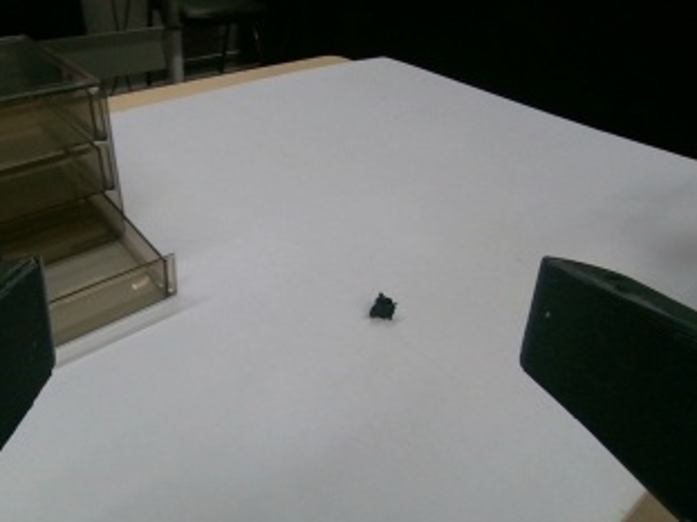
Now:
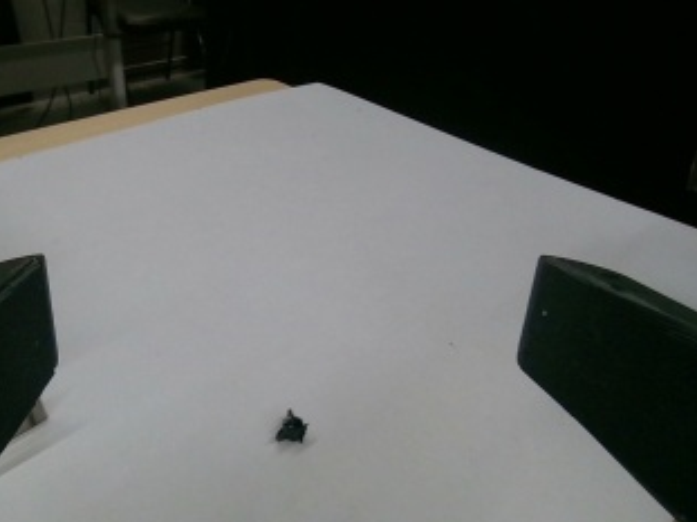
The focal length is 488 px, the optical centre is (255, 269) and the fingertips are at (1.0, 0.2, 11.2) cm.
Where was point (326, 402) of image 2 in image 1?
[409, 293]
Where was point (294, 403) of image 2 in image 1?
[383, 289]
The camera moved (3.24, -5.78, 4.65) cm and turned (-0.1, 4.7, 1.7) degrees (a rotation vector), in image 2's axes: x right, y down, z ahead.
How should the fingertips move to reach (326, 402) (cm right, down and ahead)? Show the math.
In image 1: (409, 293)
Lens distortion: small
With the camera's turn undone = (409, 293) rotated by (0.1, -4.7, -1.7) degrees = (367, 288)
Shift in y = 288 - 402 = -114 px
Pixels from centre = 288 - 269 = 19 px
Depth = (focal length * move down - pixels from centre * move ahead) / shift = (488 * (-5.78) - 19 * 4.65) / (-114) = (-2820.64 - 88.35) / (-114) = -2908.99 / (-114) = 25.5 cm
Right of the camera = (x - centre x) * depth / focal length = (326 - 255) * 25.5 / 488 = 3.7 cm
Down from the camera = (y - centre y) * depth / focal length = (402 - 269) * 25.5 / 488 = 6.9 cm
Offset = (right, down, depth) - fingertips = (3.7, 6.9, 25.5) - (1.0, 0.2, 11.2) = (2.7, 6.7, 14.3) cm
Between the fingers? no
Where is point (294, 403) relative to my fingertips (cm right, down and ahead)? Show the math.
In image 1: (383, 289)
Lens distortion: small
With the camera's turn undone = (383, 289) rotated by (0.1, -4.7, -1.7) degrees = (342, 285)
Shift in y = 285 - 403 = -118 px
Pixels from centre = 285 - 269 = 16 px
Depth = (focal length * move down - pixels from centre * move ahead) / shift = (488 * (-5.78) - 16 * 4.65) / (-118) = (-2820.64 - 74.4) / (-118) = -2895.04 / (-118) = 24.5 cm
Right of the camera = (x - centre x) * depth / focal length = (294 - 255) * 24.5 / 488 = 2.0 cm
Down from the camera = (y - centre y) * depth / focal length = (403 - 269) * 24.5 / 488 = 6.7 cm
Offset = (right, down, depth) - fingertips = (2.0, 6.7, 24.5) - (1.0, 0.2, 11.2) = (1.0, 6.5, 13.3) cm
Between the fingers? no
